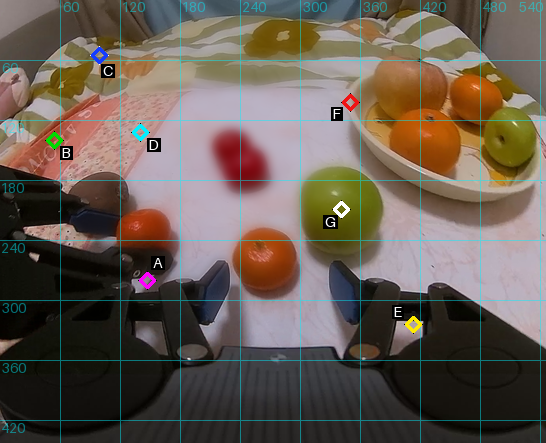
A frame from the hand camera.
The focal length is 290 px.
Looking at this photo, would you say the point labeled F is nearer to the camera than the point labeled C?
Yep.
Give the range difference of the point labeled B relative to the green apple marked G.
0.142m.
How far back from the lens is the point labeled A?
0.184m.
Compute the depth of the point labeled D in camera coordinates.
0.300m.
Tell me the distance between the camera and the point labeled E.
0.138m.
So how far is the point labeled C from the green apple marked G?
1.290m.
